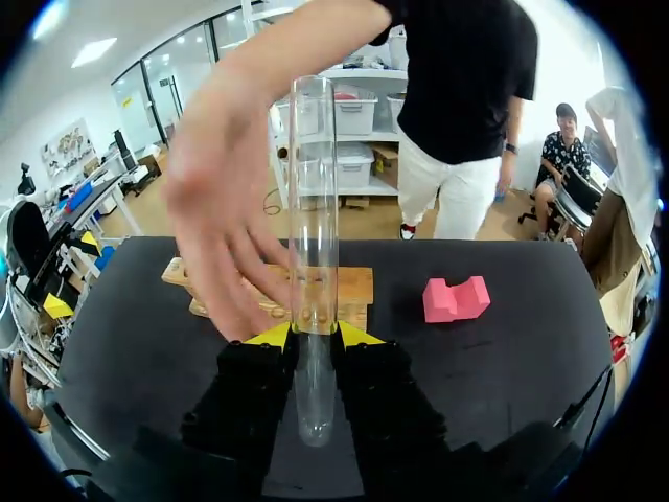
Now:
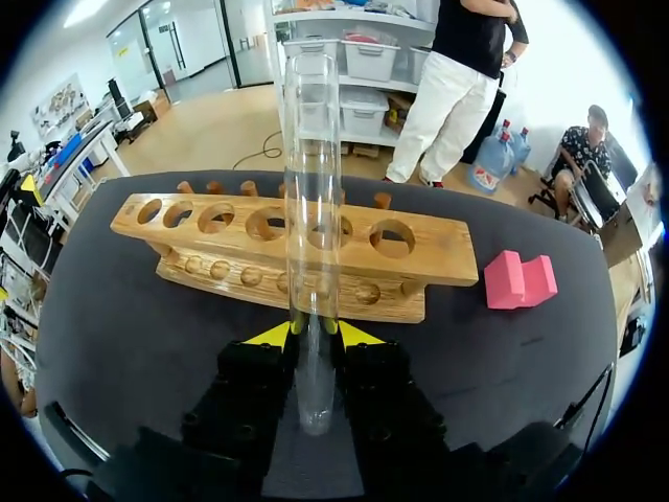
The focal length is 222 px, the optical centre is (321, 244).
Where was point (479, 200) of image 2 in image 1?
[425, 242]
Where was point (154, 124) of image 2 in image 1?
[158, 179]
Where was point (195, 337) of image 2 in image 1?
[218, 349]
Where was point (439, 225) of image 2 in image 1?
[351, 270]
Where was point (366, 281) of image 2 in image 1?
hidden
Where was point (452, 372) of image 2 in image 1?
hidden
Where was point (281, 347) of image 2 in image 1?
on the gripper
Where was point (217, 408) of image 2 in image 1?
on the gripper
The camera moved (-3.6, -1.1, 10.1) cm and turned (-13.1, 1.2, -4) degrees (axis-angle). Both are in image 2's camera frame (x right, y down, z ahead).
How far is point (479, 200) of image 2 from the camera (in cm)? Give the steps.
Same point in image 1: (425, 242)
Lens distortion: too large to triangulate
Depth by eye ≈ 22.2 cm
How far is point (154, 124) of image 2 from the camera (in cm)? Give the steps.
Same point in image 1: (158, 179)
Lens distortion: too large to triangulate
Depth by eye ≈ 223.5 cm
